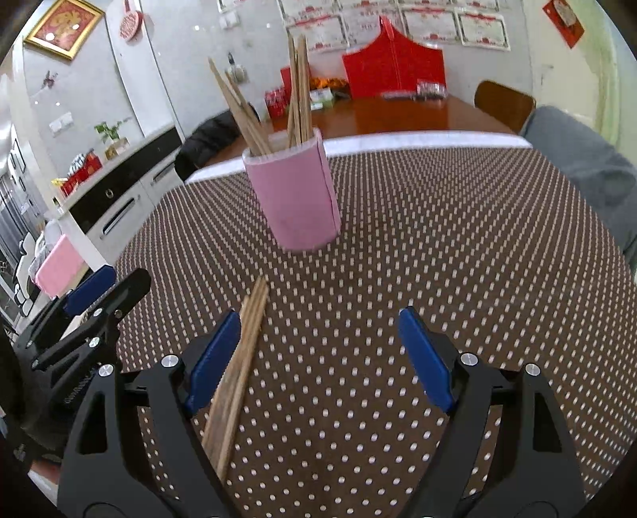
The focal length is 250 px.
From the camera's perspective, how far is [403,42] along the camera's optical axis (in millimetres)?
650

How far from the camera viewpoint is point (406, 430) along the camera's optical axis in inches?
4.57

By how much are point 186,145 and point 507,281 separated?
0.872 metres

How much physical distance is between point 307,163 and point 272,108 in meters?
0.787

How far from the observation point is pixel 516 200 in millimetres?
235

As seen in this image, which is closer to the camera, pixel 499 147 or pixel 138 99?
pixel 499 147

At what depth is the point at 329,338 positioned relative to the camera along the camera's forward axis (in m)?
0.182

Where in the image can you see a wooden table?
(398,116)

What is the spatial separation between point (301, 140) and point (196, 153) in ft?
2.083

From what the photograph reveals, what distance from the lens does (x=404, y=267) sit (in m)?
0.214

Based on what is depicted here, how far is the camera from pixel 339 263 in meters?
0.237

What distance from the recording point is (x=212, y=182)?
47.9 cm

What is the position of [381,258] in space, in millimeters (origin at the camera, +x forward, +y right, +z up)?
(229, 58, -12)

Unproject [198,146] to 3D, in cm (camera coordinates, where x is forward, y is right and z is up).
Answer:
(70.5, -40.8, 33.0)

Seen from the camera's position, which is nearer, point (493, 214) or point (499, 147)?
point (493, 214)

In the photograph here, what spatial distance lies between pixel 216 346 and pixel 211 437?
0.119 metres

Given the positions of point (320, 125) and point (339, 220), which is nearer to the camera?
point (339, 220)

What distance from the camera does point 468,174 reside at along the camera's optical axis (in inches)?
11.85
